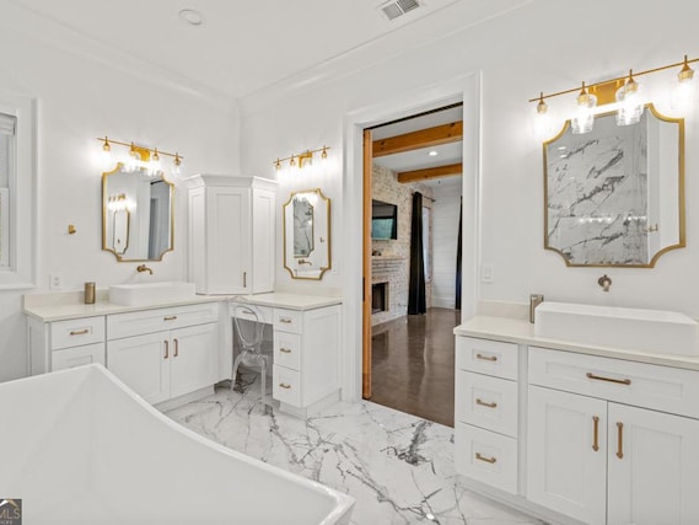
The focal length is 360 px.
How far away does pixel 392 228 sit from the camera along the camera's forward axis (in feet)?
21.3

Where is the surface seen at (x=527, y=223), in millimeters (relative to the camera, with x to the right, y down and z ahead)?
(1075, -238, 2219)

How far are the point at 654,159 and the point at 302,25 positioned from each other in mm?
2313

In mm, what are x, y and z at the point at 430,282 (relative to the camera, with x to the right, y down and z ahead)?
(1818, 445, 8190)

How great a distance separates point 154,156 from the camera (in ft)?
10.3

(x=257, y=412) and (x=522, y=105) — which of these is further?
(x=257, y=412)

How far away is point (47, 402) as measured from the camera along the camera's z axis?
1.64 metres

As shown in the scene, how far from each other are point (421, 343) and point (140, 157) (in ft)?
12.8

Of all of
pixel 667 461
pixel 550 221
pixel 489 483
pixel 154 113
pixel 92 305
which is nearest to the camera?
pixel 667 461

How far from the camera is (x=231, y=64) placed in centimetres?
307

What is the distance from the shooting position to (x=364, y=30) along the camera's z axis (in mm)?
2623

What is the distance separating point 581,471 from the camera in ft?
5.25

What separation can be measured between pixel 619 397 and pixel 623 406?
0.11 ft

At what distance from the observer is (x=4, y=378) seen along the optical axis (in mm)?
2375

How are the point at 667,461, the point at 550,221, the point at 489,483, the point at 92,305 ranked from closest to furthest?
the point at 667,461 < the point at 489,483 < the point at 550,221 < the point at 92,305

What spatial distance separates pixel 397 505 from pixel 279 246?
238 centimetres

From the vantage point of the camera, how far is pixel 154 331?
2.66 meters

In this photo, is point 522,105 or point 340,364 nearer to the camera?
point 522,105

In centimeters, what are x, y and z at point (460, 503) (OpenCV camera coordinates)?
(56, 122, 184)

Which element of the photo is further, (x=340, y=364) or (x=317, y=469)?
(x=340, y=364)

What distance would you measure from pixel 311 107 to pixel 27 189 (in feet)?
7.48

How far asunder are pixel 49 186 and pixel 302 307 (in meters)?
2.06

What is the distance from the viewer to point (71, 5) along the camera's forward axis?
2.30 metres
